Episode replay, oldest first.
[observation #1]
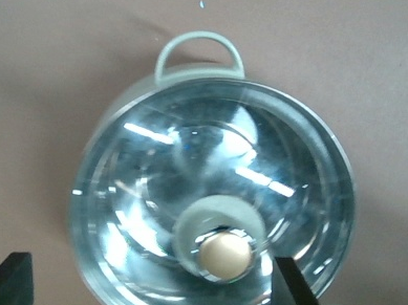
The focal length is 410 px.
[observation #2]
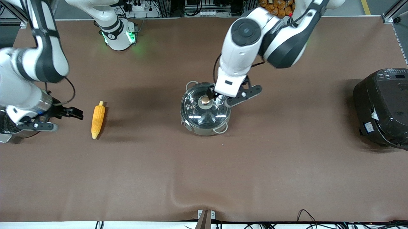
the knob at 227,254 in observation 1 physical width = 37 mm
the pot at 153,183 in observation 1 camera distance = 433 mm
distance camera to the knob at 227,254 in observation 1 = 280 mm
